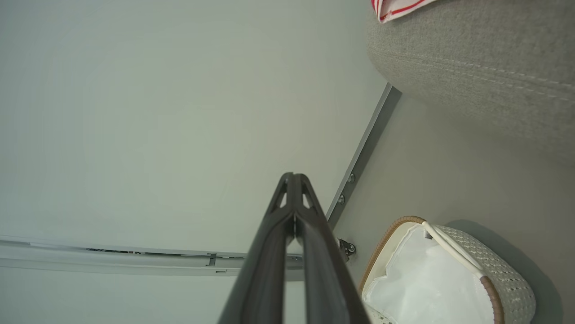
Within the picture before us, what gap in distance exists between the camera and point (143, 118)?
56.1 cm

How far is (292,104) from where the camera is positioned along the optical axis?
62.2 centimetres

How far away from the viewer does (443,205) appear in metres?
0.49

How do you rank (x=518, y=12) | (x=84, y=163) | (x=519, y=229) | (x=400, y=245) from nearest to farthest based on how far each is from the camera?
(x=518, y=12), (x=519, y=229), (x=400, y=245), (x=84, y=163)

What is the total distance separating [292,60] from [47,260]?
0.91 metres

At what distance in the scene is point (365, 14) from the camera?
21.21 inches

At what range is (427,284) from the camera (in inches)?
17.45

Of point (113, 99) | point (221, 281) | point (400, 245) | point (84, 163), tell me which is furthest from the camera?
point (221, 281)

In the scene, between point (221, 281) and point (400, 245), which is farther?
point (221, 281)

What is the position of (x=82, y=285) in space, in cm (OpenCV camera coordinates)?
(-58.1, 35.2, 59.0)

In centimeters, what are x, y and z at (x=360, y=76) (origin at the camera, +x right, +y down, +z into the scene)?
(20.2, -23.5, 61.2)

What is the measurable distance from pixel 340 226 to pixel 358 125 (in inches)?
16.89

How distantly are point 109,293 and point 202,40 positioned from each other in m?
0.73

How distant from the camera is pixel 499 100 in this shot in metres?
0.16

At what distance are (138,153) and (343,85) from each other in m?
0.61

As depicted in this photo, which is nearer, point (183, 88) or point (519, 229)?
point (519, 229)

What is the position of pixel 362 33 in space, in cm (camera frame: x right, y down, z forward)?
(19.3, -32.8, 56.0)

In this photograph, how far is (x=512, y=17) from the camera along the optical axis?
0.416 feet

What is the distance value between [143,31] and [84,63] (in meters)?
0.15

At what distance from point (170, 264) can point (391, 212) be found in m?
0.74

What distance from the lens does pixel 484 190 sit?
419 millimetres

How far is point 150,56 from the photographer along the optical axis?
50.0 centimetres

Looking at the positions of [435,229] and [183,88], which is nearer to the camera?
[435,229]
